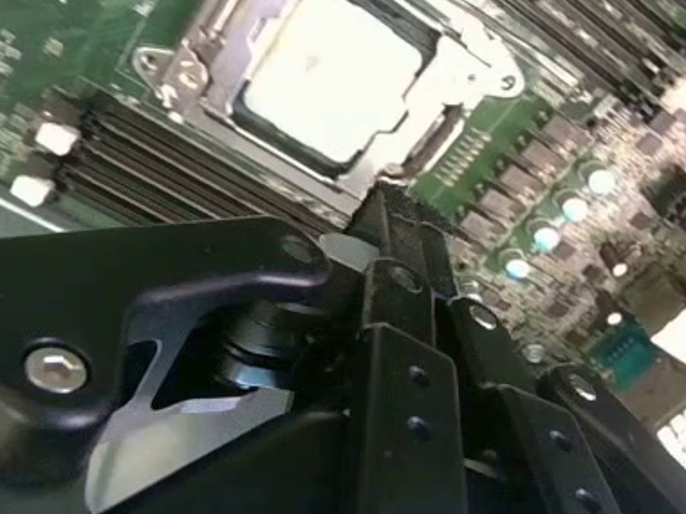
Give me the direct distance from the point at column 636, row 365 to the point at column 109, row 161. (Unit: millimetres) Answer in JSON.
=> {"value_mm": 205}
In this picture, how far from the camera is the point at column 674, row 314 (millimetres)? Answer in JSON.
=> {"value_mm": 240}
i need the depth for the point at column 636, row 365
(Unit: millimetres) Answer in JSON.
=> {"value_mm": 272}
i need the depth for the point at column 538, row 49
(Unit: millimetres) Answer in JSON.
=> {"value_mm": 216}
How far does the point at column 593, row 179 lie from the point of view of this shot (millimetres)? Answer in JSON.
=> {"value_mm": 232}
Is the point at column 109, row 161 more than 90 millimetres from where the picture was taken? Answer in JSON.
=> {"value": true}
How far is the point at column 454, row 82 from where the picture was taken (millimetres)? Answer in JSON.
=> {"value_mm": 215}
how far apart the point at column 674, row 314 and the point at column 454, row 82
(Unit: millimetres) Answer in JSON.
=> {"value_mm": 109}
